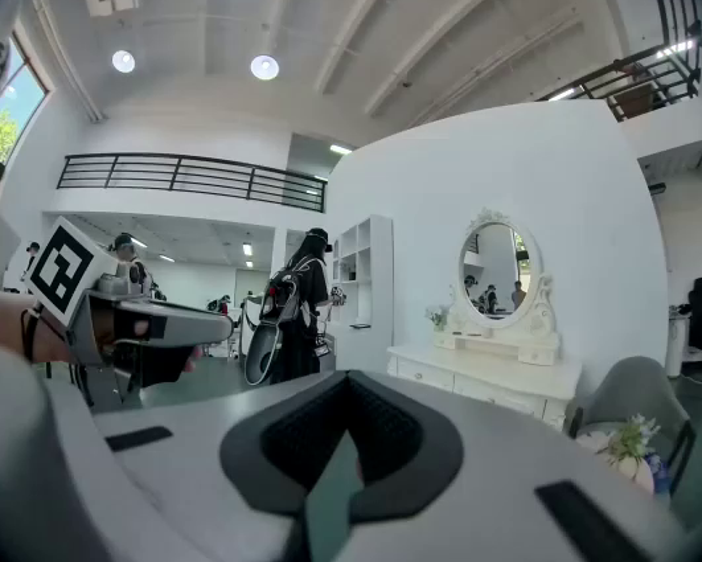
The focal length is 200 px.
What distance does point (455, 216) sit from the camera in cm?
133.0

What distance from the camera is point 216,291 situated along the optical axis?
4.867 meters

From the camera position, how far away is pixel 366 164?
2592mm

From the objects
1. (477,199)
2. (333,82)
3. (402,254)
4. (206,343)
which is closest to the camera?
(206,343)

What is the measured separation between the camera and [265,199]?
3.532 m

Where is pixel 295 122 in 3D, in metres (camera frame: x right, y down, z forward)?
(-1.312, -3.758, 3.862)

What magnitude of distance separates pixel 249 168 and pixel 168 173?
5.175 feet

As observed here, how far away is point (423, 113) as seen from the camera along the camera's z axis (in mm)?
4211

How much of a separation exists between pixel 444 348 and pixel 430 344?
6.03 inches

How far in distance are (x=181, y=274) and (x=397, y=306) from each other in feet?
18.708

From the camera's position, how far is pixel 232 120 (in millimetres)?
3367

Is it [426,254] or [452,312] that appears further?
[426,254]

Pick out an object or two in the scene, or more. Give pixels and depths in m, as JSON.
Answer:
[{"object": "table", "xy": [492, 373], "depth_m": 0.722}]

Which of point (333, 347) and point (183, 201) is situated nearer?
point (333, 347)

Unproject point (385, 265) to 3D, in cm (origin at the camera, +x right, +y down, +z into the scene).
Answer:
(33.5, -15.3, 192.7)

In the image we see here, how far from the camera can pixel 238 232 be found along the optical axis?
141.10 inches

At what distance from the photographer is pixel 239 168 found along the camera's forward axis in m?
3.330

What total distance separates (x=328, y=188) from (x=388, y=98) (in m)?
3.075
